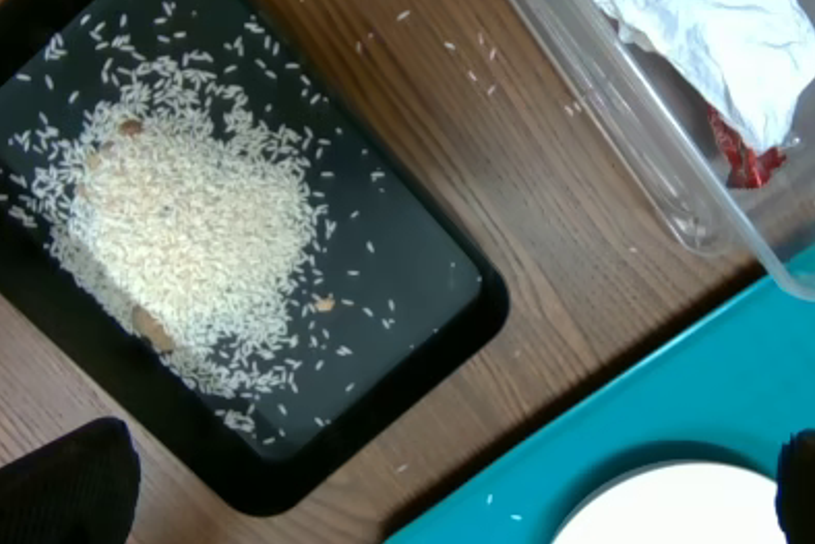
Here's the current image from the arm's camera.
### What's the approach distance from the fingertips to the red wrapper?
23.8 cm

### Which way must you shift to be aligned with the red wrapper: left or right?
Right

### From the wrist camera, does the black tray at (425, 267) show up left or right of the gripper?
Left

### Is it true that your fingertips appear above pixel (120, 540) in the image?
Yes

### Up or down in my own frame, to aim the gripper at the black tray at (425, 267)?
Down

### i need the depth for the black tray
37.2 cm

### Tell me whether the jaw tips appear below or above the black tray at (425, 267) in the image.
Below

